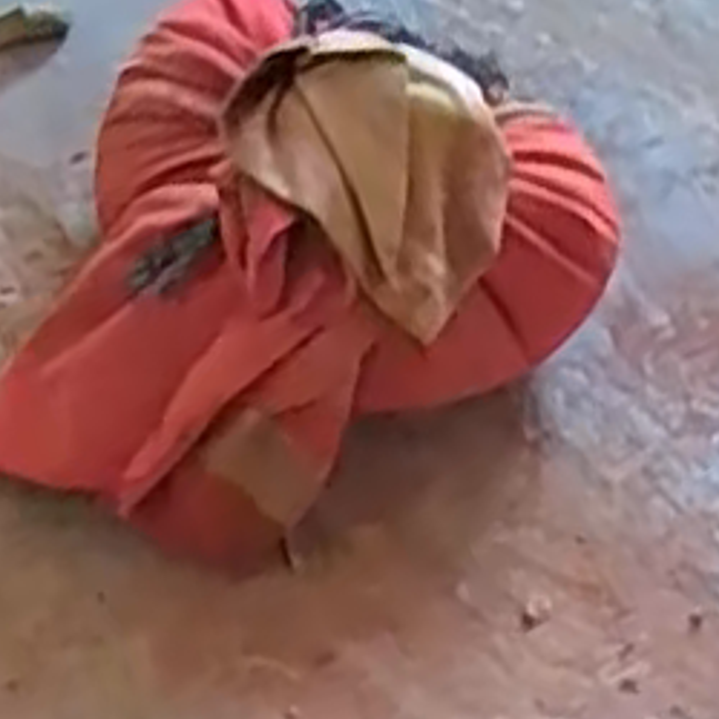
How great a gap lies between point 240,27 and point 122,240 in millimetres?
92

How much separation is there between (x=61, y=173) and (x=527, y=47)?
19.5 centimetres

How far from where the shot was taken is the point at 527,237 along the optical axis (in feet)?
1.84

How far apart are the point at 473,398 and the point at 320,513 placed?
7.1 cm

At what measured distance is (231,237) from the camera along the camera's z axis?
519 mm

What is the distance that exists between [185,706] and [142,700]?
0.01m

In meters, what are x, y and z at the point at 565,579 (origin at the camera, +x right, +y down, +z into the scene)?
(0.068, 0.073, 0.561)

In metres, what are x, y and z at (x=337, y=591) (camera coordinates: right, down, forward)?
(-0.007, 0.076, 0.552)

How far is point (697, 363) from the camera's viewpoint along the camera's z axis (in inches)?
24.21

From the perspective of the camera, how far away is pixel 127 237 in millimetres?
550

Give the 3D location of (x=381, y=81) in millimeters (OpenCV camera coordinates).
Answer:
(6, -80, 498)

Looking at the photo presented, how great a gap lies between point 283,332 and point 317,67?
0.08 metres

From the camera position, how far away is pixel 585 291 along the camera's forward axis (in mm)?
580

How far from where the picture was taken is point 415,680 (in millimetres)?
538

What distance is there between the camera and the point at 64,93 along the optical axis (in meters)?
0.66

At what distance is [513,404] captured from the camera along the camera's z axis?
596 millimetres

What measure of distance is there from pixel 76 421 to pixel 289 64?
0.13 meters

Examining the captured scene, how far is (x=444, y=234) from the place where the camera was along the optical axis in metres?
0.50
